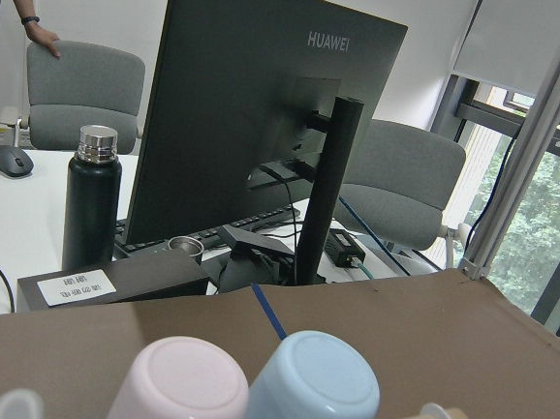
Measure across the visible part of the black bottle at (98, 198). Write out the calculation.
True span ≈ 6.7 cm
Opposite edges: (66, 197), (117, 200)
Span in the image = √((117 − 66)² + (200 − 197)²) = 51 px
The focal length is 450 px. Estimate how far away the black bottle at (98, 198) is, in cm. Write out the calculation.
Distance = focal length × true span ÷ span in the image = 450 × 6.7 ÷ 51 = 59.1 cm
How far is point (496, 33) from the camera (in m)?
2.036
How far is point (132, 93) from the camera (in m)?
1.907
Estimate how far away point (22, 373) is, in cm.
37.5
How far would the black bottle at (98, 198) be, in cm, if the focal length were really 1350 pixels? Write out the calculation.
Distance = focal length × true span ÷ span in the image = 1350 × 6.7 ÷ 51 = 177.4 cm
